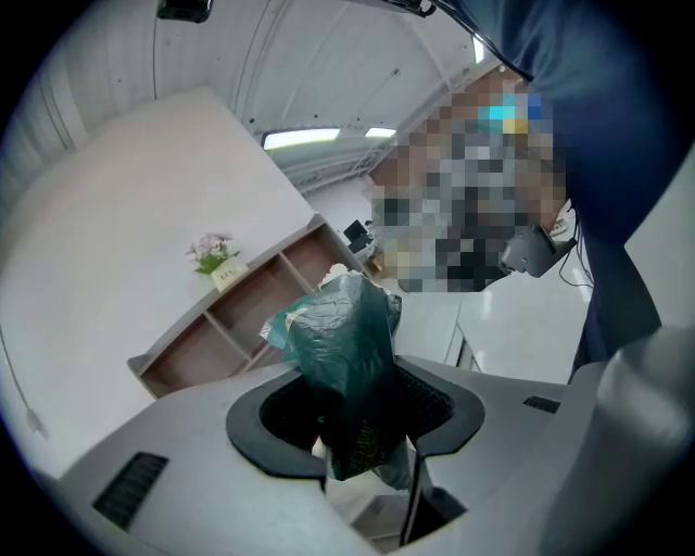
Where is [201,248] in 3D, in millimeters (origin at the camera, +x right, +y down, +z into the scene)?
(-448, -92, 392)

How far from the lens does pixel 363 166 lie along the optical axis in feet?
13.946

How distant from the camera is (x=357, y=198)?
421.8 centimetres

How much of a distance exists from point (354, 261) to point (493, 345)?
3.784 ft

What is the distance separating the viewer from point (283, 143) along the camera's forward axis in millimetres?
1425

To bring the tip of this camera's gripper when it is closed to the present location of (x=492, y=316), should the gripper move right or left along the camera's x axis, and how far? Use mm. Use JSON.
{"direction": "right", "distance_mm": 1178}

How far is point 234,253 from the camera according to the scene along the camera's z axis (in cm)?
53.3

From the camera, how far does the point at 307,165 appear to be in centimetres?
269.9

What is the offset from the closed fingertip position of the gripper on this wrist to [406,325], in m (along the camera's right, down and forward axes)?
(0.238, 0.150, 0.564)

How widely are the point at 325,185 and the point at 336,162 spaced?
2.215 ft

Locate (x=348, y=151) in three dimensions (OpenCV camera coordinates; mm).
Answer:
(-41, -2926, 3223)

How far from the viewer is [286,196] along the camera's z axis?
74.8cm

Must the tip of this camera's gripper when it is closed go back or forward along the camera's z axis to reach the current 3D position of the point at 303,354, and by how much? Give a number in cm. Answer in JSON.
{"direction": "back", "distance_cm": 2.1}

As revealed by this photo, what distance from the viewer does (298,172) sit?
8.701 feet

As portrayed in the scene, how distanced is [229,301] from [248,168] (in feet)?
2.157

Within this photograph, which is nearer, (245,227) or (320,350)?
(320,350)

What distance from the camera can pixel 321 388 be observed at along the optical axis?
0.081m

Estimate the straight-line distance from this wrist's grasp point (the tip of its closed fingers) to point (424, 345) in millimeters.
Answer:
500

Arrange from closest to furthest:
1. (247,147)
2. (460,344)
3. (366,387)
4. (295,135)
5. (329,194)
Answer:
(366,387) → (460,344) → (247,147) → (295,135) → (329,194)

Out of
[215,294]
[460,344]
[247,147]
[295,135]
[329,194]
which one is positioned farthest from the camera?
[329,194]

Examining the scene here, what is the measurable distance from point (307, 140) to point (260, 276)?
6.493ft

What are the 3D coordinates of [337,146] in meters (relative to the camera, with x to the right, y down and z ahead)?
(-0.256, -2.688, 2.790)

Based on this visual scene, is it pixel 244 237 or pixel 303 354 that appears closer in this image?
pixel 303 354

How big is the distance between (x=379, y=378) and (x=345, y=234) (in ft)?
10.693

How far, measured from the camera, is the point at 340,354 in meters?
0.086

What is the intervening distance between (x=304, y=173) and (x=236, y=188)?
2.737m

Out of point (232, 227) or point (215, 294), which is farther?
point (232, 227)
